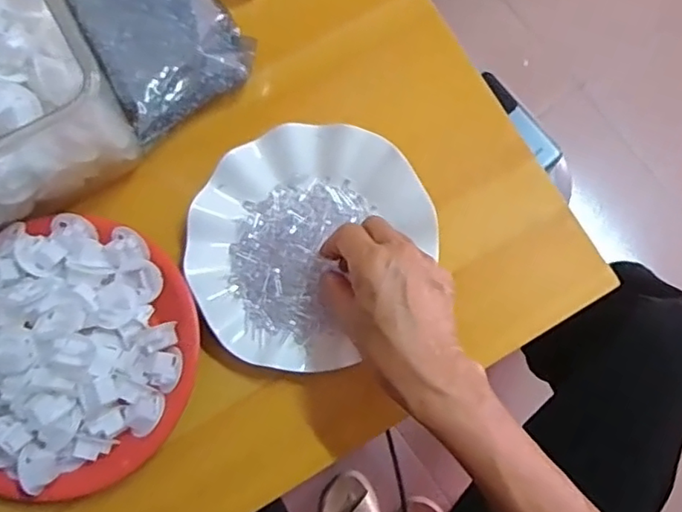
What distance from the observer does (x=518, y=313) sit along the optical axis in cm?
44.5

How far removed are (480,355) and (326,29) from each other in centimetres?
30.4

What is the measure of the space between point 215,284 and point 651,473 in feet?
1.35

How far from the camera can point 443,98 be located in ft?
1.58

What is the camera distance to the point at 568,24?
1.10m

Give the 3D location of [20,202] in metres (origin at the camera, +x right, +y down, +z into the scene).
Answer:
(-0.227, -0.038, 0.440)

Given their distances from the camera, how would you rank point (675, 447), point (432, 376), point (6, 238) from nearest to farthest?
1. point (432, 376)
2. point (6, 238)
3. point (675, 447)

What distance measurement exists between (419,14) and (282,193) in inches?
7.55

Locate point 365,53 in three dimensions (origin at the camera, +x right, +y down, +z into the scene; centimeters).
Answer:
(2.2, -17.2, 50.1)

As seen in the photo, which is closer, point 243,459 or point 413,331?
point 413,331

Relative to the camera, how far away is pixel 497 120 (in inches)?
18.31

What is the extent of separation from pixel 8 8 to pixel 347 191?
0.25m

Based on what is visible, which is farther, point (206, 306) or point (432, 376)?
point (206, 306)

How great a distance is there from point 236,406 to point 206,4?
1.050 feet

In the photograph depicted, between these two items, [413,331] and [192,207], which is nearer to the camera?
[413,331]

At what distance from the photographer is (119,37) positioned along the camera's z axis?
487 mm

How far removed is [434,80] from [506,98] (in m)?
0.20

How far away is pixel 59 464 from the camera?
0.42 m

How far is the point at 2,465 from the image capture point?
428 millimetres

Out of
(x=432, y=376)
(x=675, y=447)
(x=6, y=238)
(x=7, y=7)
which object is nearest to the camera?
(x=432, y=376)

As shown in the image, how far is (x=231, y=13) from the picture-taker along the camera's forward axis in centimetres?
49.7

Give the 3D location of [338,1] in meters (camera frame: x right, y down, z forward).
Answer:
(-0.001, -0.223, 0.519)

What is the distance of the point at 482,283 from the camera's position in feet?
1.49
